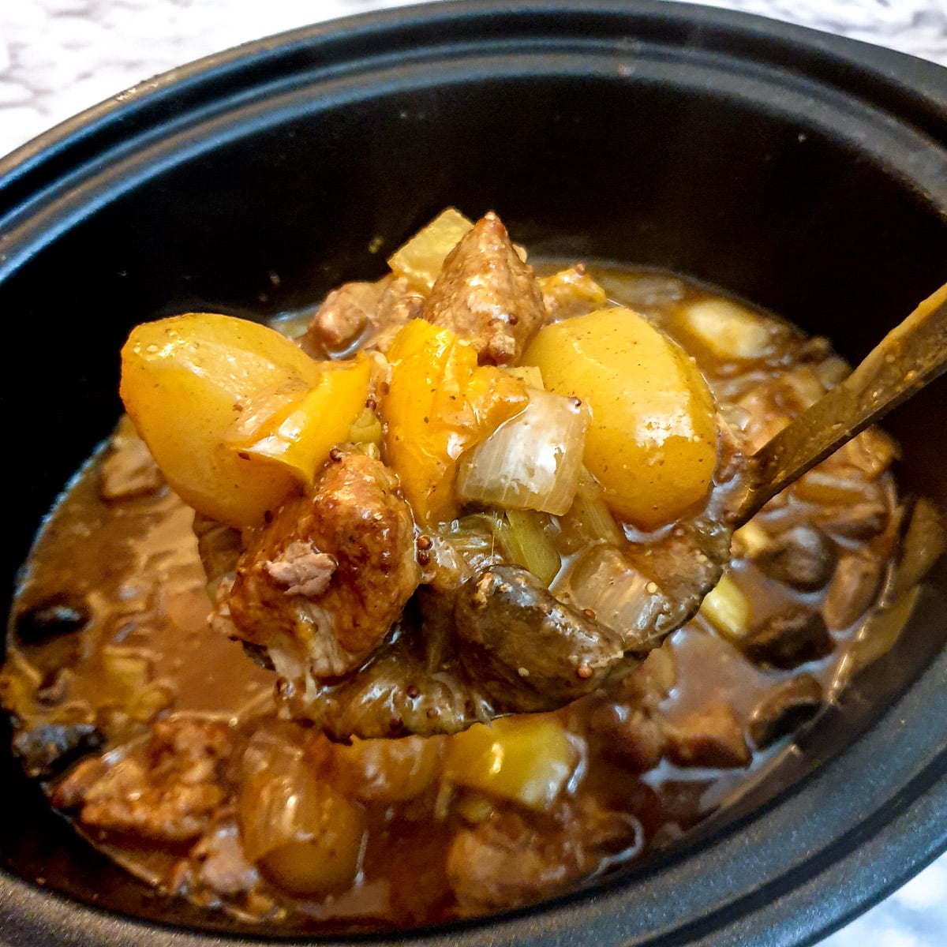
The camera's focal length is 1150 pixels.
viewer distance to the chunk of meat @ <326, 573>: 7.2in.
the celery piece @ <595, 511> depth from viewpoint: 8.2in.
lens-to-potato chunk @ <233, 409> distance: 7.9in.
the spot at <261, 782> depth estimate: 8.6in.
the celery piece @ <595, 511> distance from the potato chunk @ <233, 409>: 2.6in.
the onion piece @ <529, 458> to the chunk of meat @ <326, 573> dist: 1.5in.
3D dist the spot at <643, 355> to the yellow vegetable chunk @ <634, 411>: 0.5in.
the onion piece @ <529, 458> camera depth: 7.6in.
